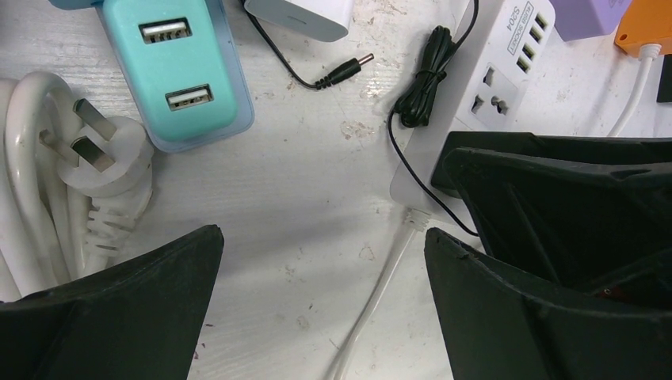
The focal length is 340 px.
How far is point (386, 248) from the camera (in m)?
0.232
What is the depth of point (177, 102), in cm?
9.9
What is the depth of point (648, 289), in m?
0.102
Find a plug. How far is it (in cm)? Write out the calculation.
Pixel: (104, 166)
Endpoints: (81, 99), (127, 238)
Size in pixels = sqrt((127 - 81)**2 + (238 - 99)**2) = 146 px
True size ~ 5.8 cm
Depth = focal length * true size / size in pixels = 340 * 5.8 / 146 = 13.5 cm
